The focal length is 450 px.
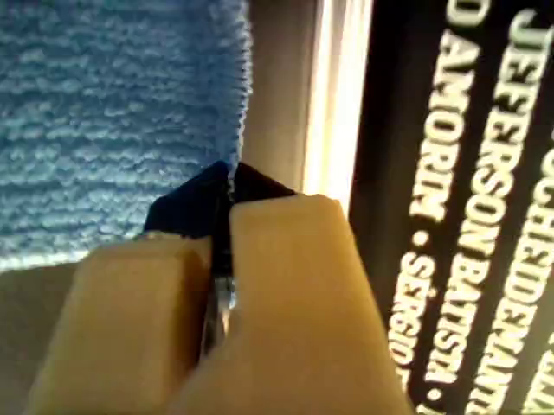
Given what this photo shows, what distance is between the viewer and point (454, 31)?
0.32m

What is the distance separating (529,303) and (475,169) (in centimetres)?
12.6

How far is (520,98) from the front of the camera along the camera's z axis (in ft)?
1.03

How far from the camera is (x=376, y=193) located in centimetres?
39.8

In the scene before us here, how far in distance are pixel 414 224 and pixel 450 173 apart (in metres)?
0.06

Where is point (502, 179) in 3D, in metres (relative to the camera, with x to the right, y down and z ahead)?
(0.171, -0.035, 0.341)

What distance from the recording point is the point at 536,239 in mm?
346

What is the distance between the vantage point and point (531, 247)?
13.79 inches

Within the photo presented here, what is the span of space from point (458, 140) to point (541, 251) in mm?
111

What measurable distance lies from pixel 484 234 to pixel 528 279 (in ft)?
0.17

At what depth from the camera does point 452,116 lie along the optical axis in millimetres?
341

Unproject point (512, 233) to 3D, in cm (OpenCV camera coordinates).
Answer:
(18.5, 0.8, 35.3)

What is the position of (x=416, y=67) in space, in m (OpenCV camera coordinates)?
(0.103, -0.123, 0.339)

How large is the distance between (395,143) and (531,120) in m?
0.10

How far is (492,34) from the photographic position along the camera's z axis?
306 mm

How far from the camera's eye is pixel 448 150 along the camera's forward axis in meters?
0.35

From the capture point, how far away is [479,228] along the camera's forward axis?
36.5 cm

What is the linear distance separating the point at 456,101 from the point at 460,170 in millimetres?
56
